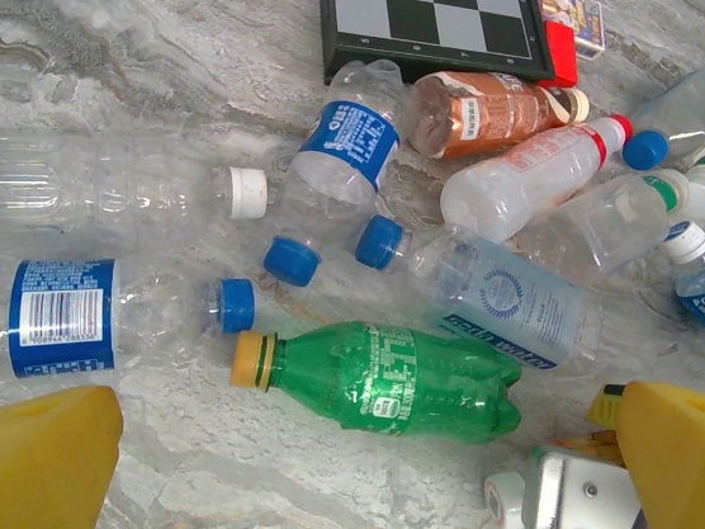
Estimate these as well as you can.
1. In the picture, does the path from the brownish-orange bottle at (486, 112) to the green bottle at (397, 378) go down or up?
down
2. Would the brownish-orange bottle at (486, 112) need to be nudged right or left to be horizontally centred in the image?
left
3. Does the green bottle at (397, 378) measure less than 0.86 inches in width? Return a boolean.
false
